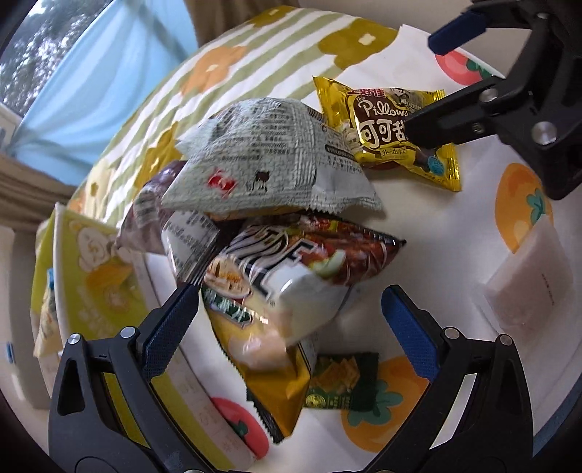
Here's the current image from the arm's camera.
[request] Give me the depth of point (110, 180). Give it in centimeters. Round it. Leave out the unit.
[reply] 66
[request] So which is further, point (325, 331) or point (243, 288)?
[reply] point (325, 331)
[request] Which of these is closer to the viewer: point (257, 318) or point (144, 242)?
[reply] point (257, 318)
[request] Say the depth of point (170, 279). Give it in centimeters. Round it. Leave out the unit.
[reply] 19
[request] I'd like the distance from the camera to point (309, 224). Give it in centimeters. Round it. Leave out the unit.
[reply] 10
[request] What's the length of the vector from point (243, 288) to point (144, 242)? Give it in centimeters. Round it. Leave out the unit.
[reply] 9
